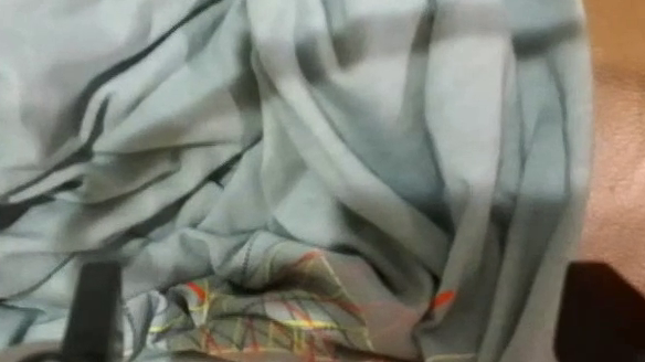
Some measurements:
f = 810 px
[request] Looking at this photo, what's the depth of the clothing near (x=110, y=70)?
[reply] Approximately 20.8cm.
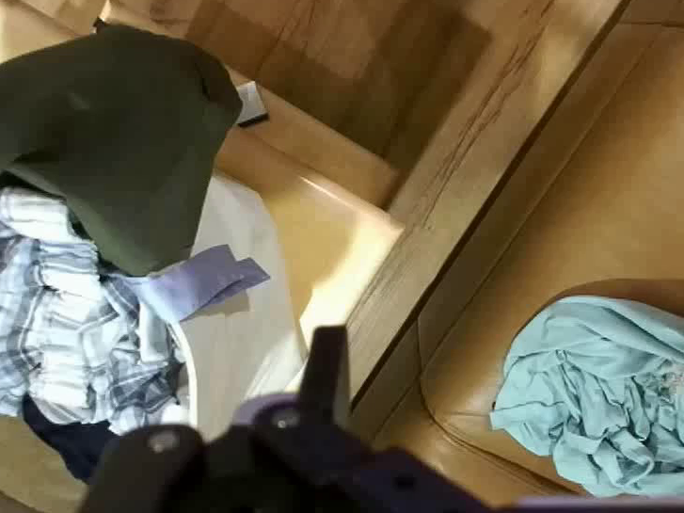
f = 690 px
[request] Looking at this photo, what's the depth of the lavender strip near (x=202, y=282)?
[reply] Approximately 49.6cm.
